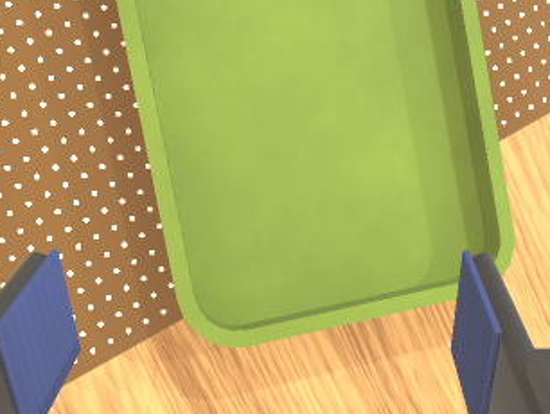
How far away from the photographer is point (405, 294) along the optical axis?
0.294m

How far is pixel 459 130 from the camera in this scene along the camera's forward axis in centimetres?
31.7

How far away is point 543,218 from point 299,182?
0.432 feet

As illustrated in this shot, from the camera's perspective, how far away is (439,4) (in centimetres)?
31.8

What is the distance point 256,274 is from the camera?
30.2 cm

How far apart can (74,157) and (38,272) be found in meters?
0.203

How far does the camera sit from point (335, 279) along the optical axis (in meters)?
0.306

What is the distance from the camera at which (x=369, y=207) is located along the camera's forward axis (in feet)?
1.016

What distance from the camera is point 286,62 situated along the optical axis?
1.009 feet

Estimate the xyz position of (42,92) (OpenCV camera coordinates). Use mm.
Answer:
(-102, -50, 297)

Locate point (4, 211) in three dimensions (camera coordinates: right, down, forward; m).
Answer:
(-0.117, 0.002, 0.293)

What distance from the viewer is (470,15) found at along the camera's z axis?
0.989 ft
